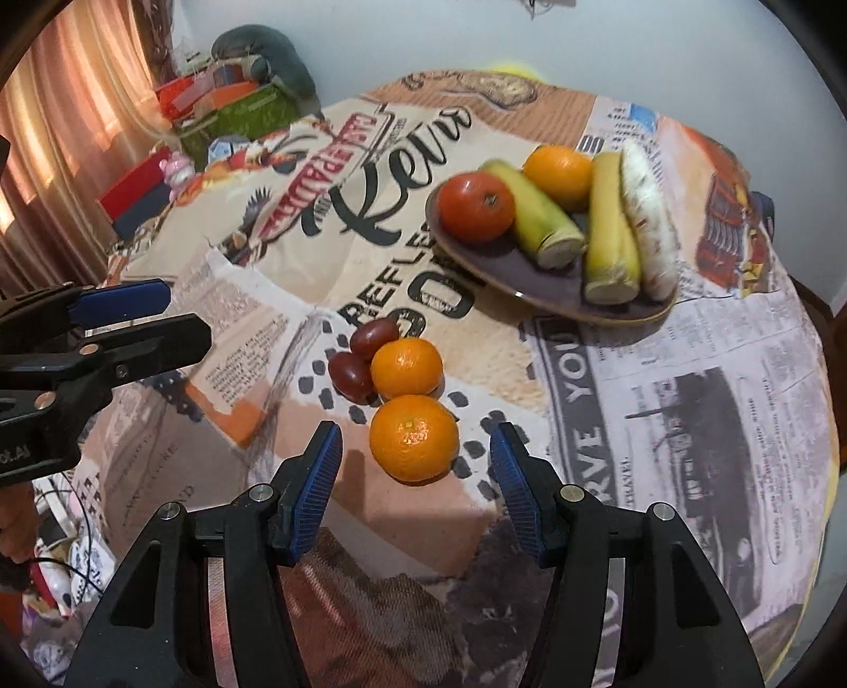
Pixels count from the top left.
Prompt: Test: the small orange at x=413, y=431 width greater than 0.02 m? (yes/no)
Response: Yes.

Prompt: In this picture, how far from the camera is the dark brown plate at x=498, y=261?
Response: Estimated at 0.197 m.

Prompt: How far is the dark brown plate at x=498, y=261 from the small orange at x=413, y=431?
Response: They're about 0.126 m apart.

Prompt: Could you estimate how far the small orange at x=413, y=431 is from the camera?
Response: 0.124 m from the camera.

